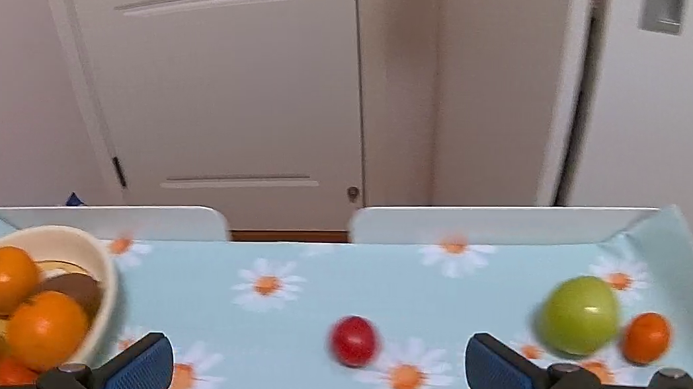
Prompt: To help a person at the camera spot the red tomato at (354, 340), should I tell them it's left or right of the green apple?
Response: left

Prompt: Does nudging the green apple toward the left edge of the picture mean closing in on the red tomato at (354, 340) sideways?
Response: yes

